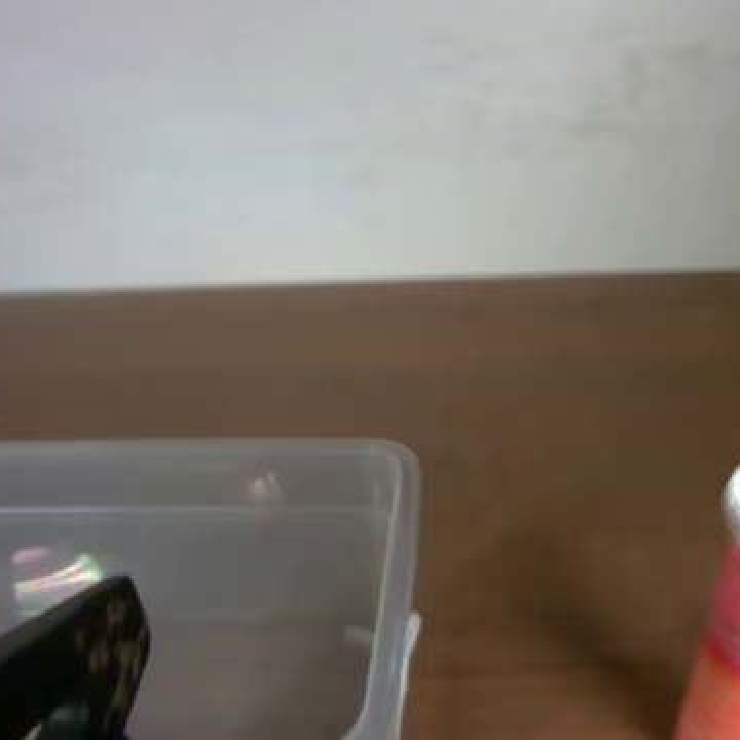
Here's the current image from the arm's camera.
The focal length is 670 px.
[INFO] end effector lateral offset to the container seen at (x=255, y=531): Left: 8.8cm.
[INFO] distance from camera to the container seen at (x=255, y=531): 28.0cm.
